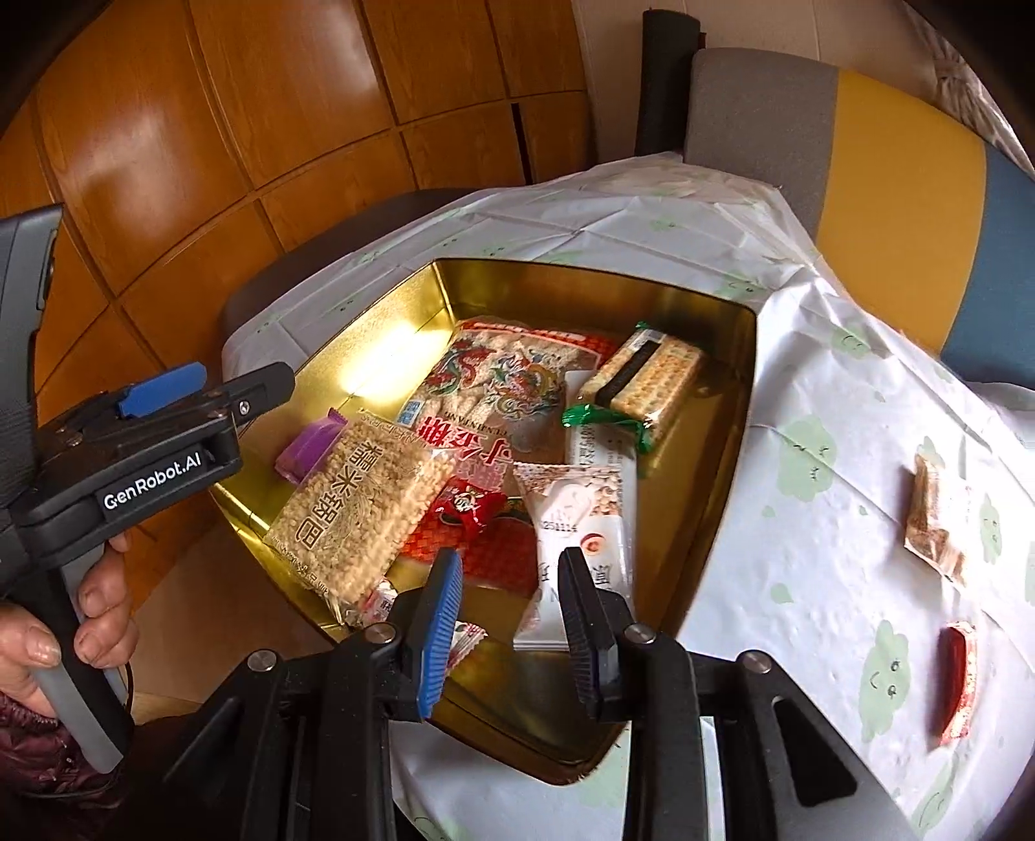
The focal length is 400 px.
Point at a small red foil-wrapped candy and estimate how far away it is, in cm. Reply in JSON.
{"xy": [461, 503], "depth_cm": 20.1}
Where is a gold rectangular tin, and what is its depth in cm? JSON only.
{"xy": [512, 705], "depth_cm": 15.3}
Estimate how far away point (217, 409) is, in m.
0.100
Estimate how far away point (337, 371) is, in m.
0.289
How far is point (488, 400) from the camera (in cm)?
25.6
